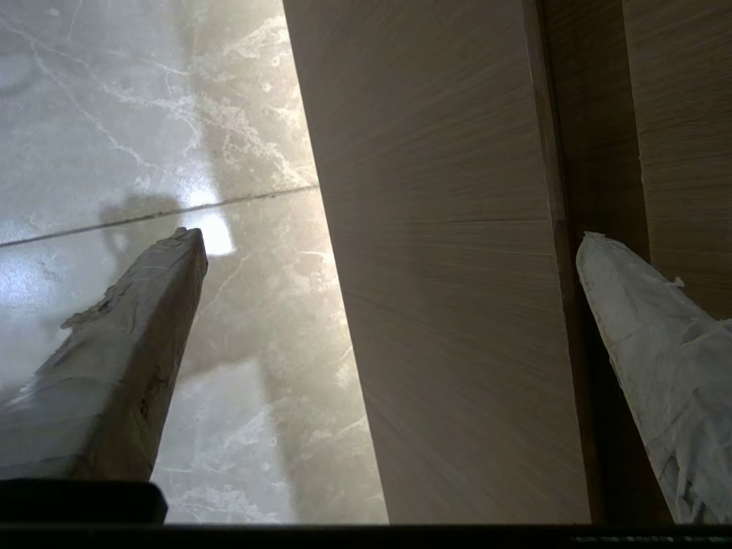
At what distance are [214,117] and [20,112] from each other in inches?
7.23

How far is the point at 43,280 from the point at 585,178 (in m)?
0.520

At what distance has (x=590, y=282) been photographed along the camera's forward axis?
111 millimetres

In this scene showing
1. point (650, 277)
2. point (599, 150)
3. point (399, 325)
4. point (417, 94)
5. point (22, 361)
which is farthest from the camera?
point (22, 361)

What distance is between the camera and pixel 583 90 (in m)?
0.139

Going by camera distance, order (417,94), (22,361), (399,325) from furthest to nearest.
(22,361), (399,325), (417,94)

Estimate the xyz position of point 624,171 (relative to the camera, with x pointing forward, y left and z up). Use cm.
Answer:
(13.2, -6.9, 2.7)

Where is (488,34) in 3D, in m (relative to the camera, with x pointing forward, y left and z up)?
(0.153, -0.038, 0.074)

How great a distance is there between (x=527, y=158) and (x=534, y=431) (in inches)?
3.70

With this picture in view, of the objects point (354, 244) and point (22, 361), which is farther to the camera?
point (22, 361)

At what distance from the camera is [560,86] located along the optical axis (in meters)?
0.146

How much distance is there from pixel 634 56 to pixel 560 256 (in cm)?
5.5

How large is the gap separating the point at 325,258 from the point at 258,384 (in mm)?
165

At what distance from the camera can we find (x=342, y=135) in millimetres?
281

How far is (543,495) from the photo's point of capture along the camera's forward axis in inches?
7.09

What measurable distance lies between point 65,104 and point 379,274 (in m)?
0.409

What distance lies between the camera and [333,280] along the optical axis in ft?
1.920

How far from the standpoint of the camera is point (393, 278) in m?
0.259

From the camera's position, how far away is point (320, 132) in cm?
31.8

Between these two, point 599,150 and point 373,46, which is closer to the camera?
point 599,150

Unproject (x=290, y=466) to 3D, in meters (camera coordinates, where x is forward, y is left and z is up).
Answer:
(0.587, 0.090, -0.229)

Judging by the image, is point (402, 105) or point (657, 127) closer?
point (657, 127)

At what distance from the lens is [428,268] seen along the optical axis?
219 mm
